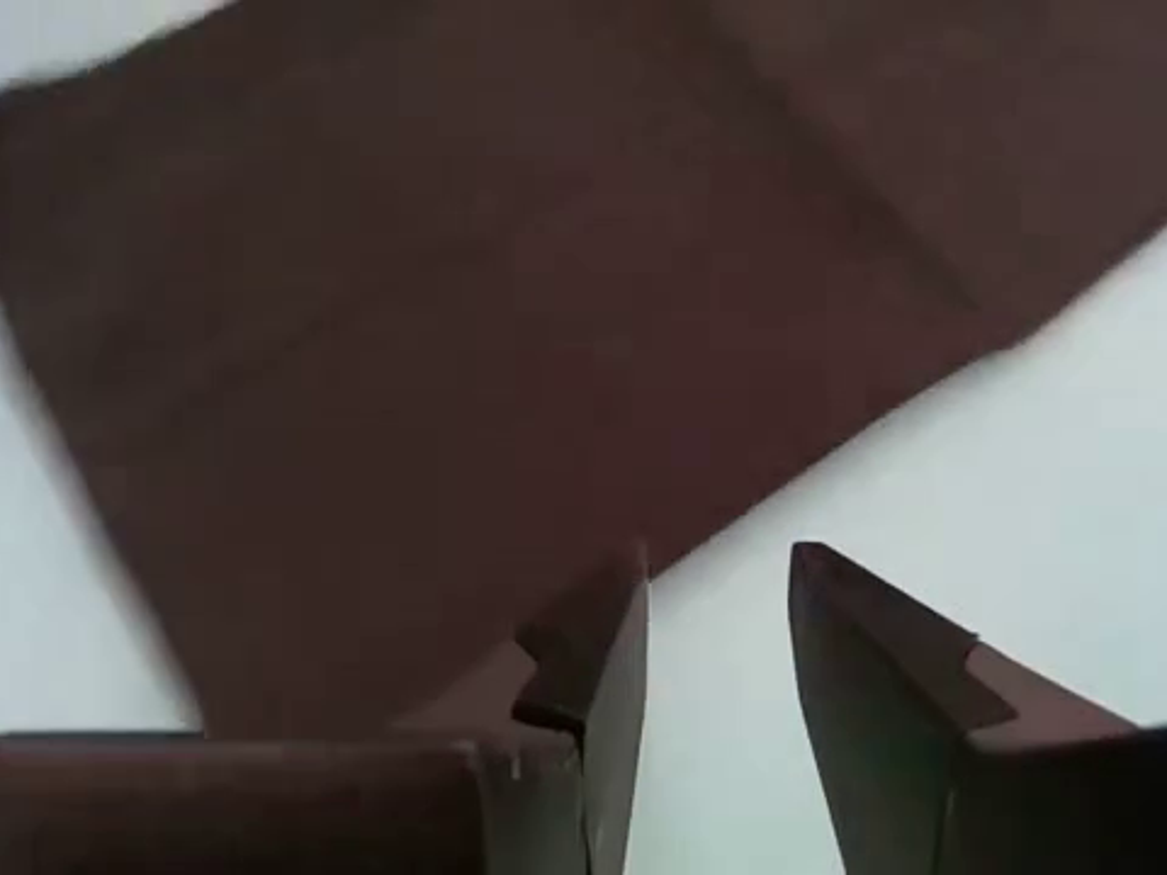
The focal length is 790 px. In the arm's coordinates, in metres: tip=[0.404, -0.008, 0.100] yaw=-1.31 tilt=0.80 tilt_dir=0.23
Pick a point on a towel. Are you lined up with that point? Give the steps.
Towel: pixel (538, 319)
Where the gripper would land, going straight down: (679, 680)
Gap right in the picture ≈ -0.041 m
Gap up in the picture ≈ 0.103 m
Picture right, in the arm's axes = (cos(yaw), sin(yaw)) = (cos(-1.31), sin(-1.31)) = (0.258, -0.966)
Picture up, in the arm's axes = (-sin(yaw), cos(yaw)) = (0.966, 0.258)
Move = gap right * picture right + gap up * picture up = -0.041 * (0.258, -0.966) + 0.103 * (0.966, 0.258) = (0.089, 0.066) m
Target = tip + move = (0.404, -0.008) + (0.089, 0.066) = (0.493, 0.058) m
Distance to move = sqrt(0.089^2 + 0.066^2) = 0.111 m
Lined up (within 0.02 m)? 0.111 >= 0.02, so no
